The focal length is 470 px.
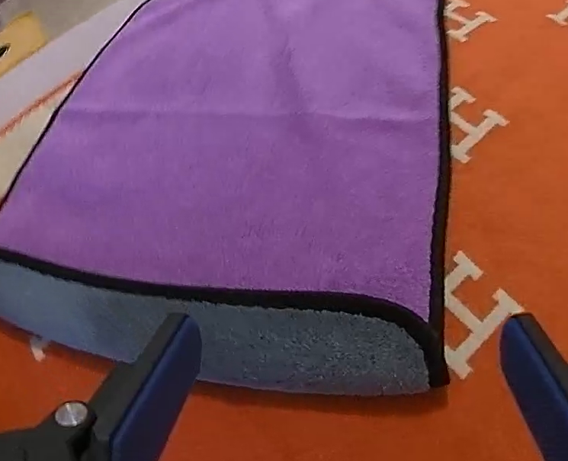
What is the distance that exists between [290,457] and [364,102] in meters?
0.20

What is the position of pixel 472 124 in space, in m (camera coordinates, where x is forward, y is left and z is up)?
(0.259, -0.112, 0.063)

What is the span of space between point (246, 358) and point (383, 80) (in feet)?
0.63

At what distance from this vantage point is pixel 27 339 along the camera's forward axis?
0.24 m

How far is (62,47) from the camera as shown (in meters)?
0.40

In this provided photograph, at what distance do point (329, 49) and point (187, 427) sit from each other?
0.26 meters

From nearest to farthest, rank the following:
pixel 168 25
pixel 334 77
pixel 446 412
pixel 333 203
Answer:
pixel 446 412 < pixel 333 203 < pixel 334 77 < pixel 168 25

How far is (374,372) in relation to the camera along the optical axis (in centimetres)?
18.3

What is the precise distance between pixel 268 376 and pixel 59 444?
0.423 feet

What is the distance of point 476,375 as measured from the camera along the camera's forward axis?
0.19m

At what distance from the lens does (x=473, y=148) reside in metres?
0.25

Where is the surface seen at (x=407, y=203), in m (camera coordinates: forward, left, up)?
(0.235, -0.064, 0.013)

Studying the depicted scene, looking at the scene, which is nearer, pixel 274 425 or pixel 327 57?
pixel 274 425

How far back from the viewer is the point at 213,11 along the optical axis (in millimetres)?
364

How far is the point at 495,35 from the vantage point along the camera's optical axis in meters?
0.30

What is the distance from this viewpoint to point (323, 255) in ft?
0.75

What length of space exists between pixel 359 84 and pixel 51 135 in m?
0.23

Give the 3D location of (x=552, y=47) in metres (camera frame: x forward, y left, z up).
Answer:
(0.284, -0.196, 0.134)

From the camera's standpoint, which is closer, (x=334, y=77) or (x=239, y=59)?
(x=334, y=77)

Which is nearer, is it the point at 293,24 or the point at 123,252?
the point at 123,252

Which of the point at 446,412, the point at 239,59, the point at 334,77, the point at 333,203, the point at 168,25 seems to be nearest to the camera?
the point at 446,412

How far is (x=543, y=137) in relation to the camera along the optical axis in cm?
24.4

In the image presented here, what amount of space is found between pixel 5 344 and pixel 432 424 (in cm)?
23.7
